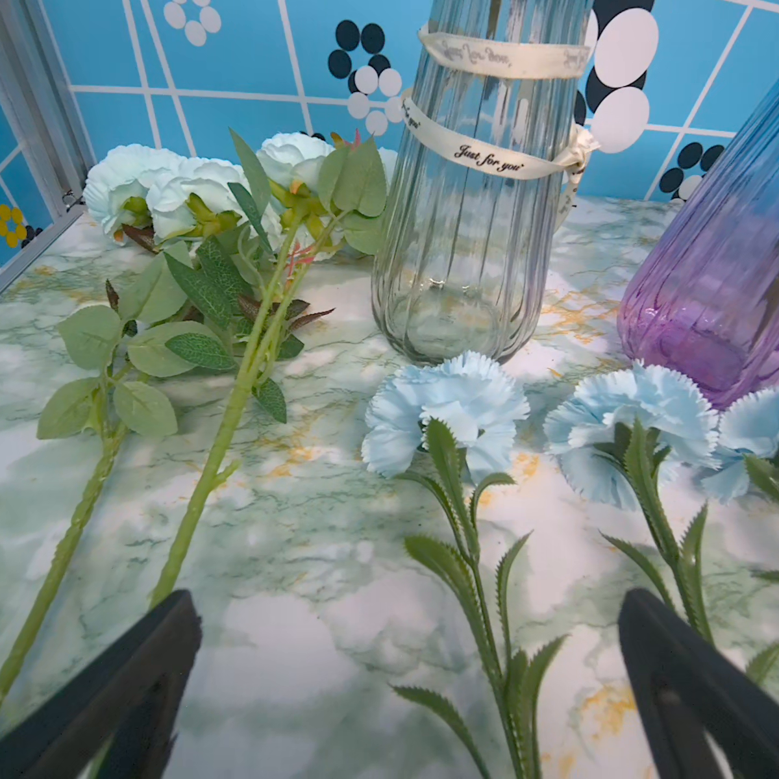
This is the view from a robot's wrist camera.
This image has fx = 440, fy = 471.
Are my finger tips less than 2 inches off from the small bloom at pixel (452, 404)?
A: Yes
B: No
B
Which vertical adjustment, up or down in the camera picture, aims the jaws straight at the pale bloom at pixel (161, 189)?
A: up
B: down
A
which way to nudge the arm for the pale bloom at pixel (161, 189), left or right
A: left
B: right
A
